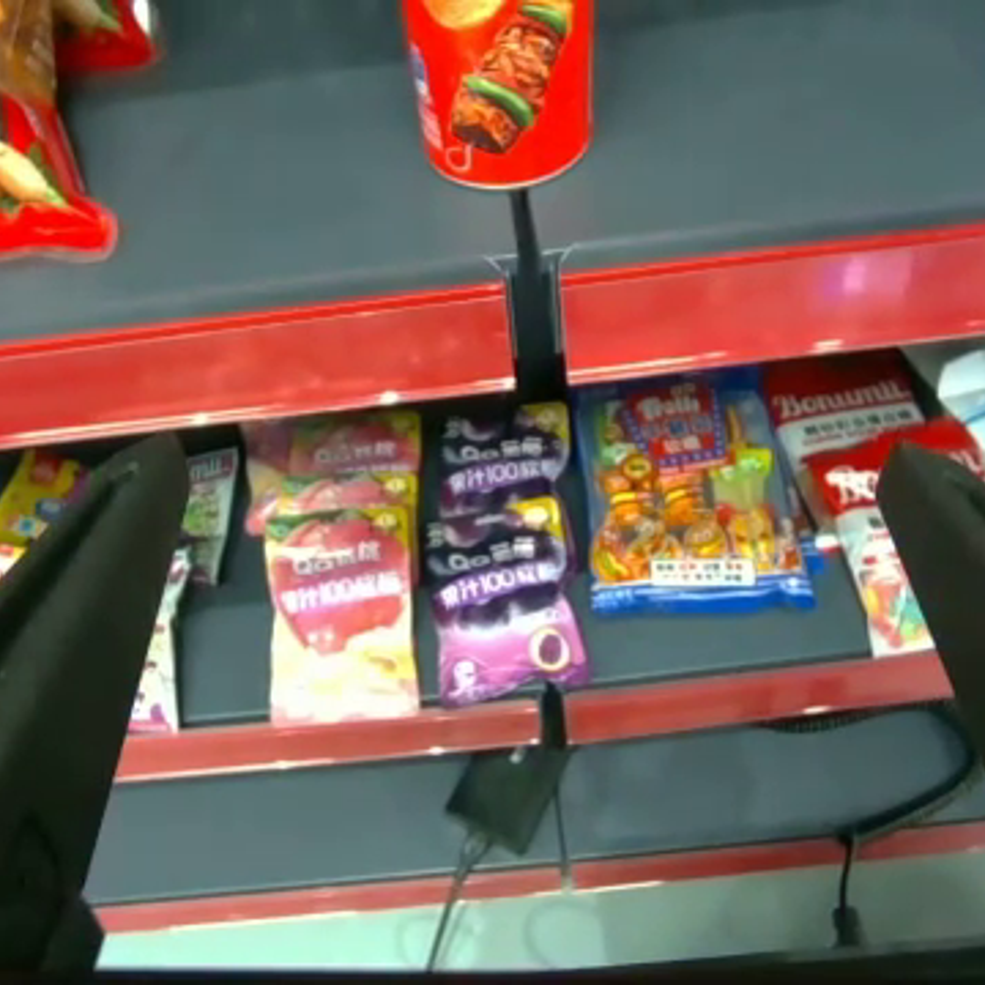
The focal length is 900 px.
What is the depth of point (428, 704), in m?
0.666
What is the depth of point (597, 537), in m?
0.685
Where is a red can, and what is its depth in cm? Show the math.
Pixel: (502, 53)
Edge pixels: (417, 94), (589, 94)
Size in the image = 589 − 417 = 172 px
Actual size ≈ 6.1 cm
Distance from the camera = focal length × actual size ÷ size in the image = 900 × 6.1 ÷ 172 = 31.9 cm
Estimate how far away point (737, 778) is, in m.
0.996
